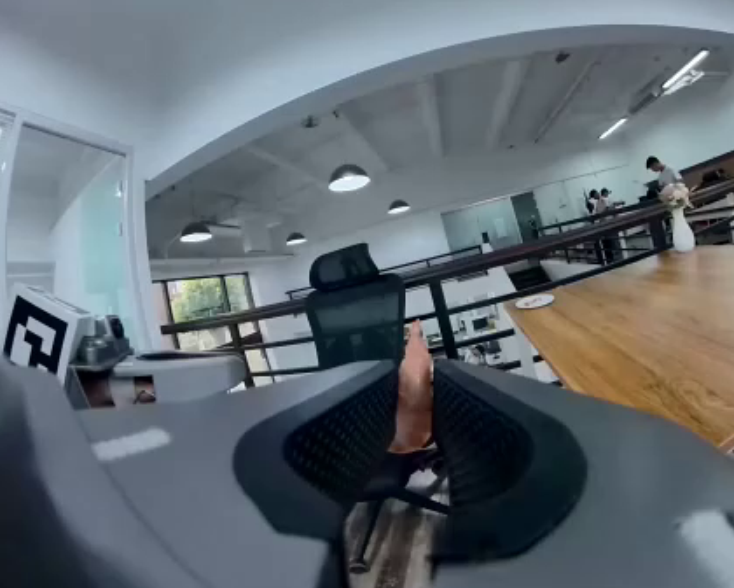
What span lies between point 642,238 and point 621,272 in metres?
3.709

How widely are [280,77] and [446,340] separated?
6.040 ft

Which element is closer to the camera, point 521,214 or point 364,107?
point 364,107

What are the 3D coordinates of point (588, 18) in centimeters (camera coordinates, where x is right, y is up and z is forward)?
(123.9, 153.8, 64.5)

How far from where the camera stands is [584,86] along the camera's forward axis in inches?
105.89

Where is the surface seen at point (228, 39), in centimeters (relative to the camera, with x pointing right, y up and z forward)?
(-116.1, 179.4, 133.7)

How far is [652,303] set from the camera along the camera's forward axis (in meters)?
0.492

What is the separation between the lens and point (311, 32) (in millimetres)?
1171

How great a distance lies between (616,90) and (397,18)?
5.197m

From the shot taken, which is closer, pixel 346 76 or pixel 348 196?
pixel 346 76

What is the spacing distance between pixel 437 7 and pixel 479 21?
0.278 metres

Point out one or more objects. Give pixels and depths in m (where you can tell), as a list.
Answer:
- white vase [675,224]
- pale pink shrimp [415,398]
- small white plate [535,300]: 0.934 m

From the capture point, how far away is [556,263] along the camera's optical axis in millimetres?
4913

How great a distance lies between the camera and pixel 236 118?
4.747 ft

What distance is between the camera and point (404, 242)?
20.502 ft

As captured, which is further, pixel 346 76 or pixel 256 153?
pixel 256 153

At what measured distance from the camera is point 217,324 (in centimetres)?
178.0

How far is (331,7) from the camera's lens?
1.093m
